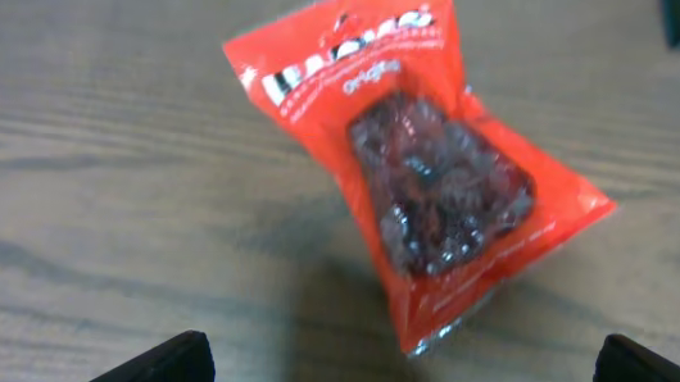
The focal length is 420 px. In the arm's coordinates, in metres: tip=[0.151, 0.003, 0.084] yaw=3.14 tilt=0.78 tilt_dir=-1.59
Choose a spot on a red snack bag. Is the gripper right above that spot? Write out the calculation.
Red snack bag: at (467, 203)
Where the gripper would land: (394, 352)
Error right in the picture ≈ 0.030 m
Error up in the picture ≈ 0.060 m
Picture right, in the arm's axes = (cos(yaw), sin(yaw)) = (cos(3.14), sin(3.14)) = (-1.000, 0.002)
Picture up, in the arm's axes = (-sin(yaw), cos(yaw)) = (-0.002, -1.000)
Move = error right × picture right + error up × picture up = 0.030 × (-1.000, 0.002) + 0.060 × (-0.002, -1.000) = (-0.030, -0.060) m
Goal = tip + move = (0.151, 0.003) + (-0.030, -0.060) = (0.121, -0.057) m
Distance to move = √((-0.030)² + (-0.060)²) = 0.067 m
Lined up (within 0.02 m)? 0.067 ≥ 0.02, so no
